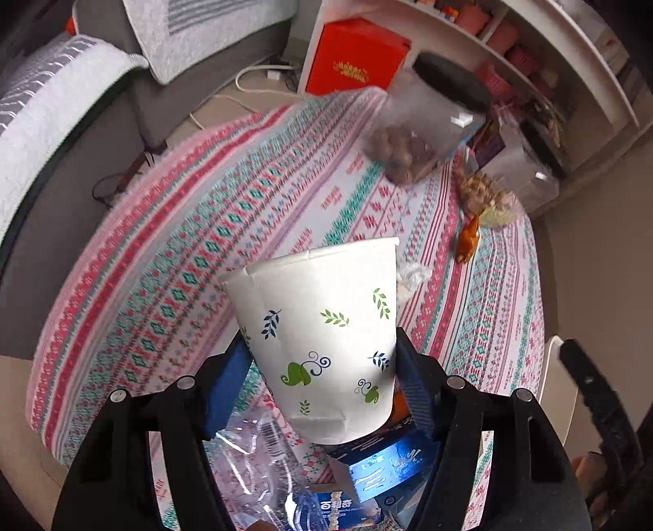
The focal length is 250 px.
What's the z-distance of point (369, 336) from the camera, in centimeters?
That's 9.1 centimeters.
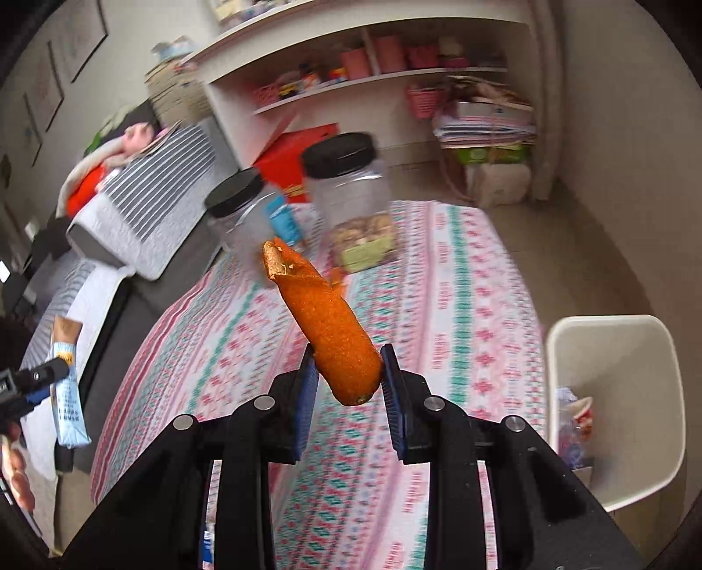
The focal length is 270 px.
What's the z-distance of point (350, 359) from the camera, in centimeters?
That's 10.5 centimeters.
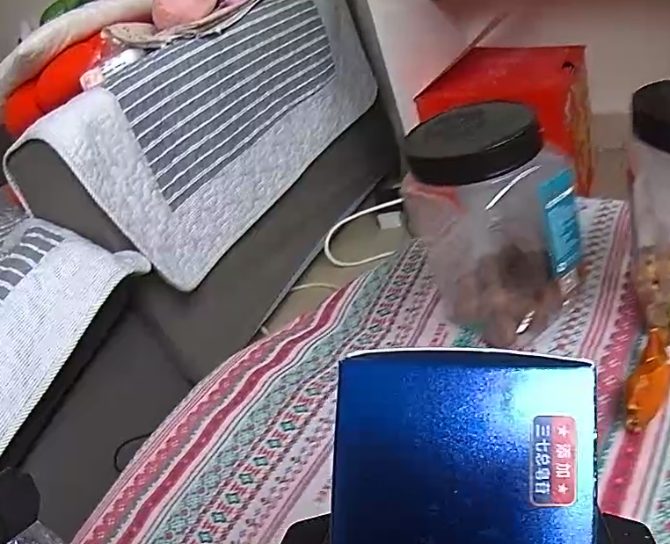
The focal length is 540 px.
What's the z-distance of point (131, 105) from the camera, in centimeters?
That's 70.4 centimeters.
